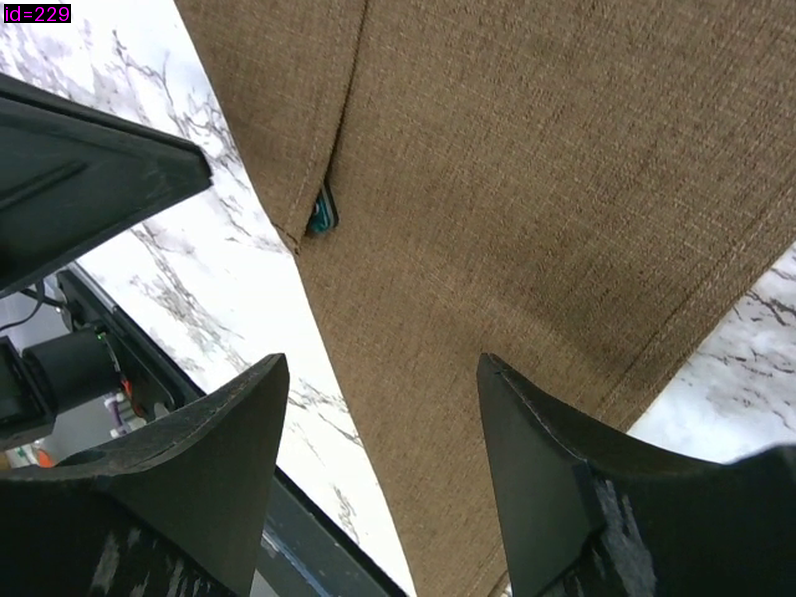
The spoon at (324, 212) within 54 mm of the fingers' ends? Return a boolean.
false
